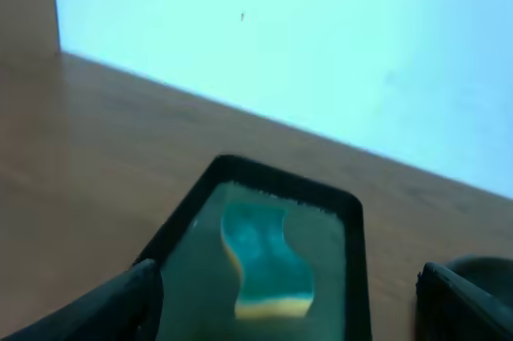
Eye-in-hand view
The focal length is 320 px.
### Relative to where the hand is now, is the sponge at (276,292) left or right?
left

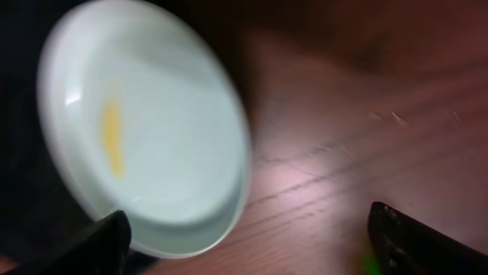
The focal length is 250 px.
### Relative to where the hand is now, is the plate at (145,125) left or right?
left

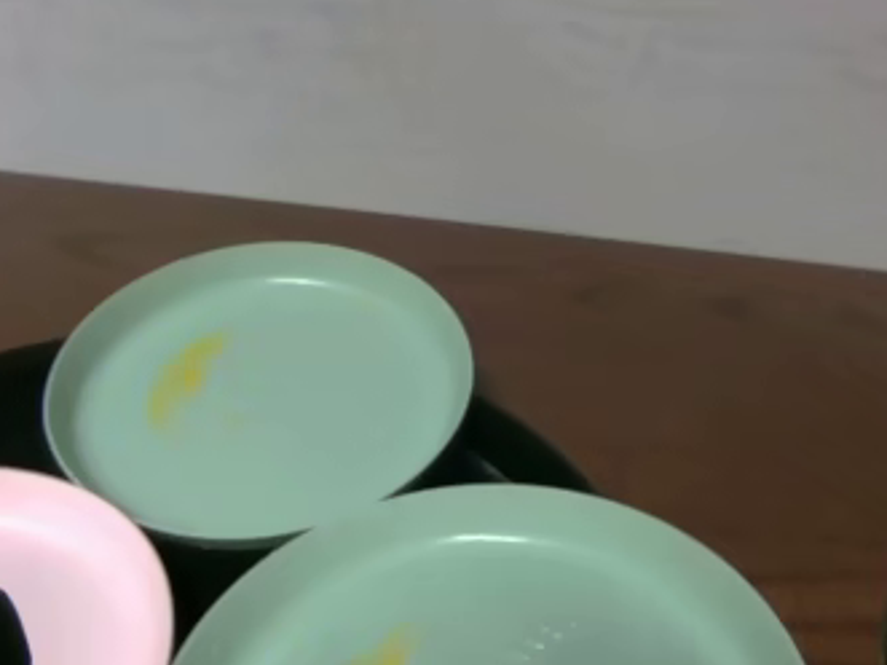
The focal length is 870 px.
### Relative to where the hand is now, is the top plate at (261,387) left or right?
left

